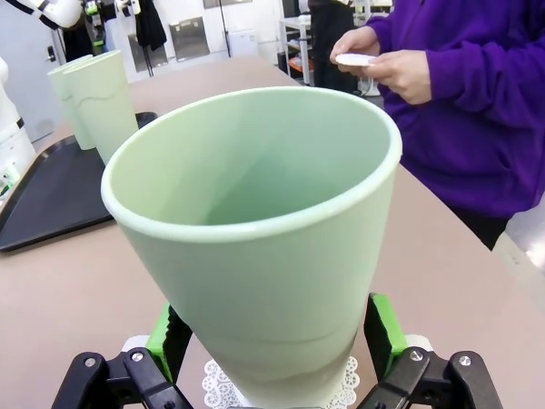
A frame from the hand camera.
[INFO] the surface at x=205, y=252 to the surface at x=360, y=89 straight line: 3111 millimetres
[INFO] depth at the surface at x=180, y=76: 848 millimetres
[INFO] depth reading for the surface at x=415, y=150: 526 millimetres
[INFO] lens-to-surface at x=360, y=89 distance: 2861 millimetres
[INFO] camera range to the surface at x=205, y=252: 60 millimetres
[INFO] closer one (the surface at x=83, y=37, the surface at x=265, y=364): the surface at x=265, y=364
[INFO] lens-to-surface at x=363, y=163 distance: 106 millimetres
